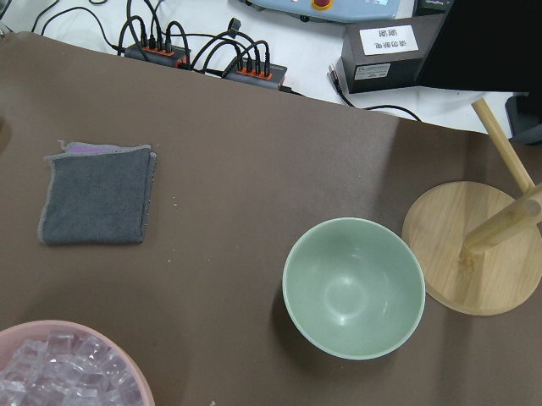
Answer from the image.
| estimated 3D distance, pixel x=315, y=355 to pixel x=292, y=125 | 28 centimetres. |
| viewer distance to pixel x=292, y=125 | 50 centimetres. |
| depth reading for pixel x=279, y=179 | 48 centimetres. |
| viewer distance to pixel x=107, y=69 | 55 centimetres. |
